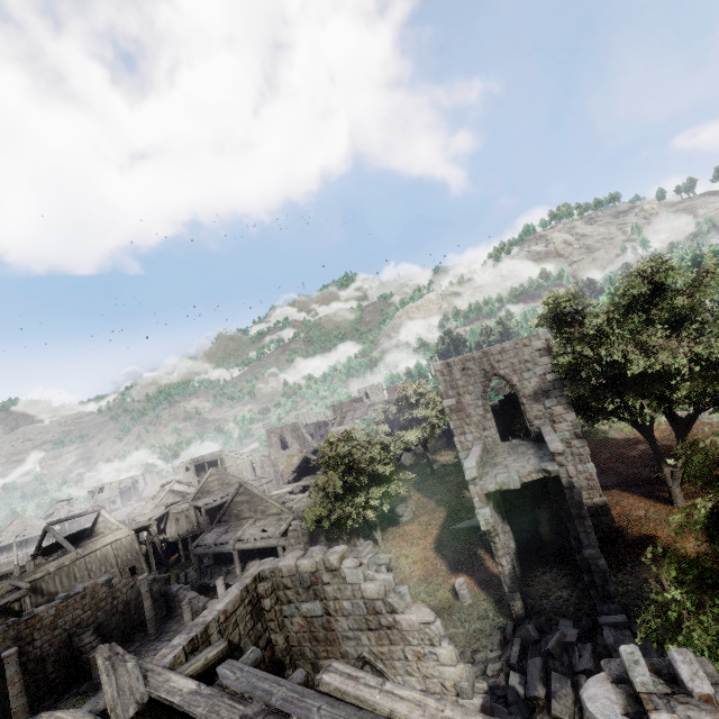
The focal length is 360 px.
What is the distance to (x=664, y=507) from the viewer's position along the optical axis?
699 inches

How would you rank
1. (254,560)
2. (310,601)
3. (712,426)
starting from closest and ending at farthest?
1. (310,601)
2. (712,426)
3. (254,560)

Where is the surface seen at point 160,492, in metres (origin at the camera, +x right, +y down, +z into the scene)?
(-30.44, 20.32, 54.88)

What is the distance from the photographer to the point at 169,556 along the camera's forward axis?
45.1 metres

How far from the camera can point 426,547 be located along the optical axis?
68.4ft

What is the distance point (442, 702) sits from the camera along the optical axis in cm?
660

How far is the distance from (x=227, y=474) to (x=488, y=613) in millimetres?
41824

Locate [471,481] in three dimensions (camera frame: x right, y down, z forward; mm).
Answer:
(4341, 4734, 13961)

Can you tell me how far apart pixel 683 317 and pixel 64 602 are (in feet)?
123

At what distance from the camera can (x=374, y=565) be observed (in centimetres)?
1633

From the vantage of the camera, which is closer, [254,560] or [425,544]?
[425,544]

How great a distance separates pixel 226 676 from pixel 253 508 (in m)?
23.5

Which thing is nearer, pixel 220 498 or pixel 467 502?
pixel 467 502

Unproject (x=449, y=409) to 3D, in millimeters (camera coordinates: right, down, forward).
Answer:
(5016, 2773, 19938)

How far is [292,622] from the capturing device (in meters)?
11.1

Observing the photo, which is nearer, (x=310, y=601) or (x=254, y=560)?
(x=310, y=601)

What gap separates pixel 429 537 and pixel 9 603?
104 ft

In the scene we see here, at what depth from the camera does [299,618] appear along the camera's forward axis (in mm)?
11047

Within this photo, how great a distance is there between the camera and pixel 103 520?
3938 centimetres

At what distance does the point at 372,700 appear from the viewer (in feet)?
21.7

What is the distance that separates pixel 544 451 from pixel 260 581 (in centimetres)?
1272

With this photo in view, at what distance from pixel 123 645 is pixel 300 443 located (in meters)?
38.9

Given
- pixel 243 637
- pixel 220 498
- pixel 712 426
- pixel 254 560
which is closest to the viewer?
pixel 243 637
